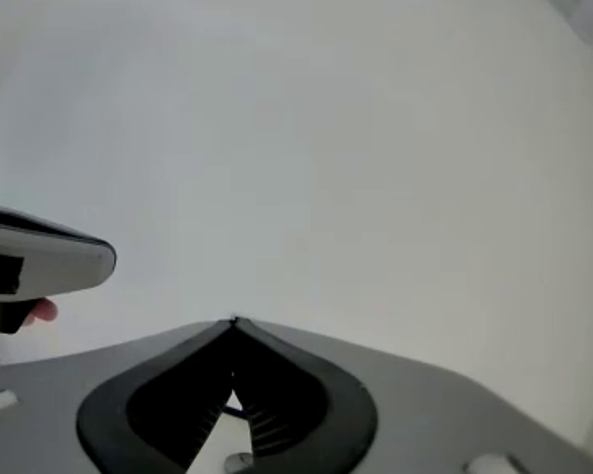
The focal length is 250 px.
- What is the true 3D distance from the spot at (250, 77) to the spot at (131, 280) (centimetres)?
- Around 60.0 cm, point to point.
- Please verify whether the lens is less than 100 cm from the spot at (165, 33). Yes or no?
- Yes.
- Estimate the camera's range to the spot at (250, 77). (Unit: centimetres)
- It's 52.1 cm away.
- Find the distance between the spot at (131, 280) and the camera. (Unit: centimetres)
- Its depth is about 53.6 cm.
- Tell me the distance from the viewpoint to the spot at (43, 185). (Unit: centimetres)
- Roughly 54.1 cm from the viewpoint.
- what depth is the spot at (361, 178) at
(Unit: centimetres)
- Close to 52.2 cm.
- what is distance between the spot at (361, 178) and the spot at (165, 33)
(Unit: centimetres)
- Close to 71.0 cm.
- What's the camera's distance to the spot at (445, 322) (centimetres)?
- Roughly 52.5 cm.
